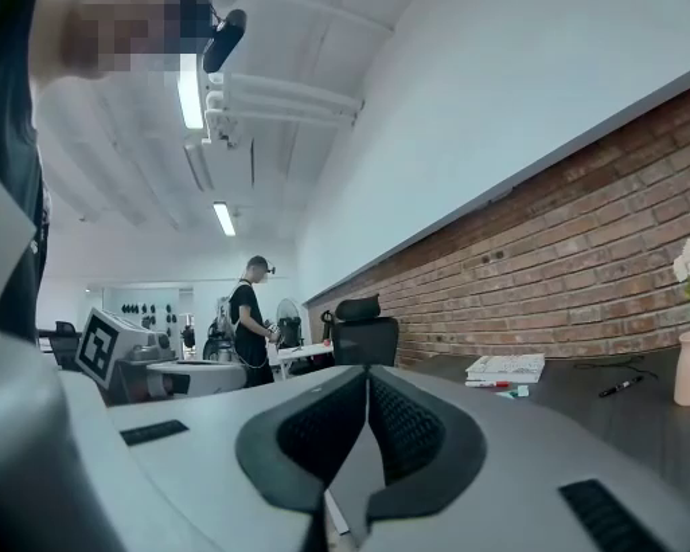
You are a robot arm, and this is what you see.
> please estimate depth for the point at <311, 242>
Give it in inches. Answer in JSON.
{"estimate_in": 136.2}
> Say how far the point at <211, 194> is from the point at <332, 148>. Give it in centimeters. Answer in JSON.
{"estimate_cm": 181.1}
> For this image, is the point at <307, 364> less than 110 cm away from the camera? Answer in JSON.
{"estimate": false}
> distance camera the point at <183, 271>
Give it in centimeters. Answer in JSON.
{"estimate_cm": 410.6}
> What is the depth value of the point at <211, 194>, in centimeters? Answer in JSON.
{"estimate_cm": 253.7}
